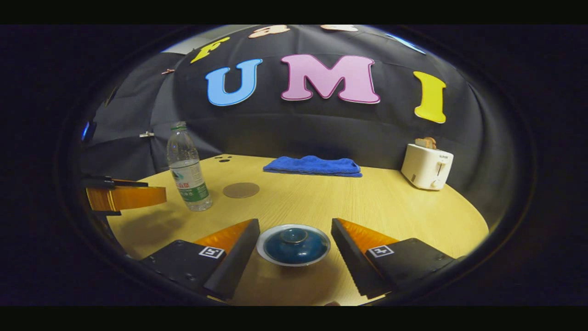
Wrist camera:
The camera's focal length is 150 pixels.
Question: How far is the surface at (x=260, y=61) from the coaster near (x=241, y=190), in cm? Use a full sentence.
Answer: In the real scene, the surface at (x=260, y=61) and the coaster near (x=241, y=190) are separated by 62.9 cm, point to point.

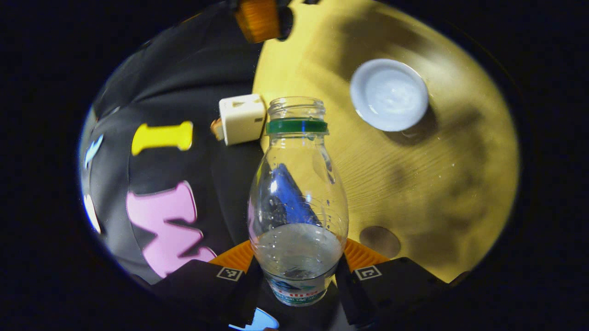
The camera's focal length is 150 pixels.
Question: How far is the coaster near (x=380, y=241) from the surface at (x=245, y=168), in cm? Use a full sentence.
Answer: In the real scene, the coaster near (x=380, y=241) and the surface at (x=245, y=168) are separated by 46.3 cm, point to point.

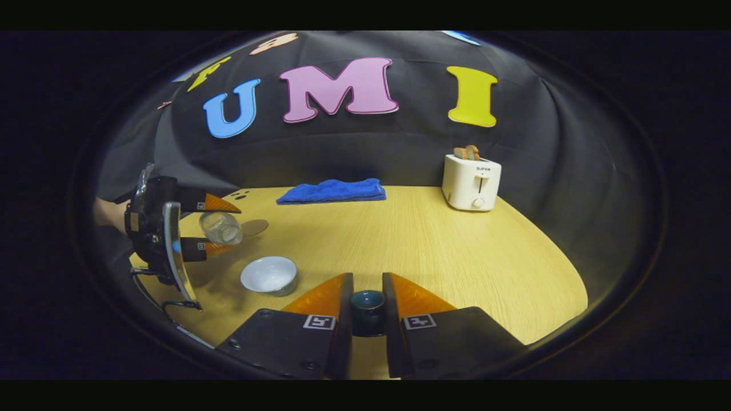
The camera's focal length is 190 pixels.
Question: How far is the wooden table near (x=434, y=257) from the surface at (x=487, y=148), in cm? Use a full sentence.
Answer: In the real scene, the wooden table near (x=434, y=257) and the surface at (x=487, y=148) are separated by 50.6 cm, point to point.

